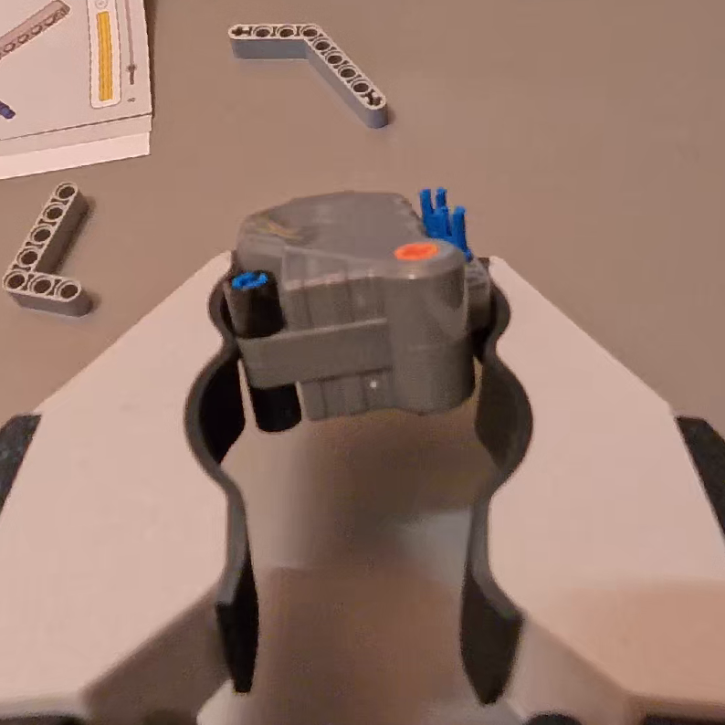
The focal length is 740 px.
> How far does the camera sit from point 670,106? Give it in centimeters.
About 22.3cm.
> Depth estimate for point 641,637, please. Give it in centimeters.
Approximately 6.9cm.
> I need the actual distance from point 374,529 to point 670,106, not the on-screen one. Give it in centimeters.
About 15.7cm.
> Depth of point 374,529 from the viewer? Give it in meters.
Estimated at 0.169m.
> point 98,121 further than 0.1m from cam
Yes.
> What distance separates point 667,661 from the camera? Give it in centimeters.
6.7cm.
